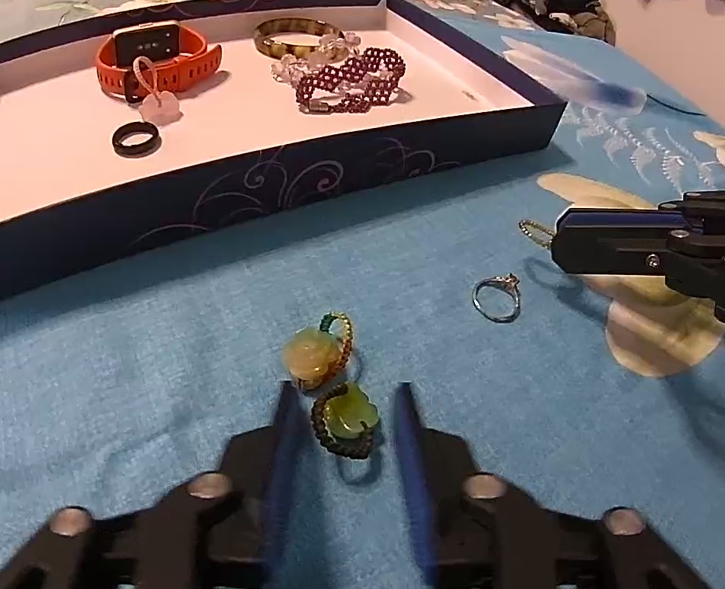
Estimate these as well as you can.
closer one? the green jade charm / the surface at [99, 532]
Going with the surface at [99, 532].
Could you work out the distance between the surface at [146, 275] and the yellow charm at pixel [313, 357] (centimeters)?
It comes to 6.6 cm.
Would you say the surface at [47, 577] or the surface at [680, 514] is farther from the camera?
Probably the surface at [680, 514].
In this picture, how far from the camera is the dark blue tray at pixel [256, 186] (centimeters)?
Roughly 16.1 cm.
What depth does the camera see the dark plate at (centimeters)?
There isn't a dark plate in this view.
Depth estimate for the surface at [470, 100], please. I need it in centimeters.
About 27.2 cm from the camera.
